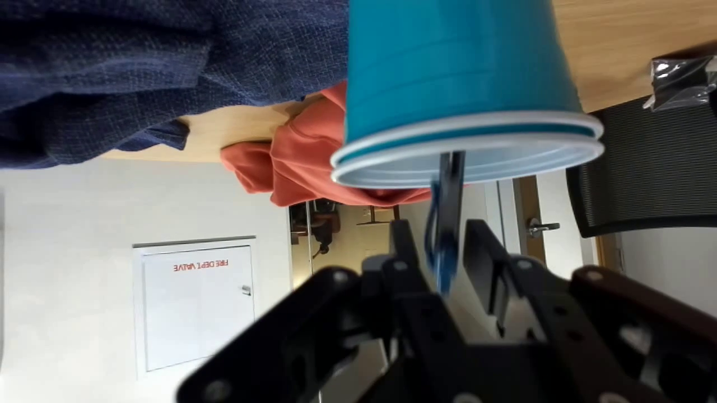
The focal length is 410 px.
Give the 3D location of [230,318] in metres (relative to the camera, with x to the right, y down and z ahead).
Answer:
(-0.969, 0.855, 3.038)

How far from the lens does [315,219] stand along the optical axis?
6.108 meters

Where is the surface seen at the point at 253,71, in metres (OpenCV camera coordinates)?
(-0.076, -0.092, 0.288)

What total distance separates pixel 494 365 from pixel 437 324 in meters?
0.014

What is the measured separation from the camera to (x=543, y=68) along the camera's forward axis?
0.429ft

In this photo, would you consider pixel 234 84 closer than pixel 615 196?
Yes

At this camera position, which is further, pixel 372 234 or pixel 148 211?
pixel 372 234

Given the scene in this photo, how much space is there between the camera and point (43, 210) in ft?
7.953

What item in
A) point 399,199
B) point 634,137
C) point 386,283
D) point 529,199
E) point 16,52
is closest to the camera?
point 386,283

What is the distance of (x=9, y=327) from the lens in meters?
2.278

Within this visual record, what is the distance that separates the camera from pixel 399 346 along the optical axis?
0.096 m

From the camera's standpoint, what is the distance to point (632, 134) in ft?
4.147

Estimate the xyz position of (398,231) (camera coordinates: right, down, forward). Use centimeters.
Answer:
(1.4, 1.1, 15.6)

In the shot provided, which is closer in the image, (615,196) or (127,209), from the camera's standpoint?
(615,196)

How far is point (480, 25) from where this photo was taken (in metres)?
0.130

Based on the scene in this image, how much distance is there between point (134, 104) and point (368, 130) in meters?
0.232

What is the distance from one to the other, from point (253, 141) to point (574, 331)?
1.871 ft

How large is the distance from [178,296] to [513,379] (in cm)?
309.4

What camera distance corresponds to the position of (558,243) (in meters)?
1.885

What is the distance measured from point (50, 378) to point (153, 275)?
75.9 cm

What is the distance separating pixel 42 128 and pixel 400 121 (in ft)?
0.928

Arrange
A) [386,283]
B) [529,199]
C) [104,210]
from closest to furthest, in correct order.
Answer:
1. [386,283]
2. [529,199]
3. [104,210]

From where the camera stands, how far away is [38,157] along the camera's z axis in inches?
11.67
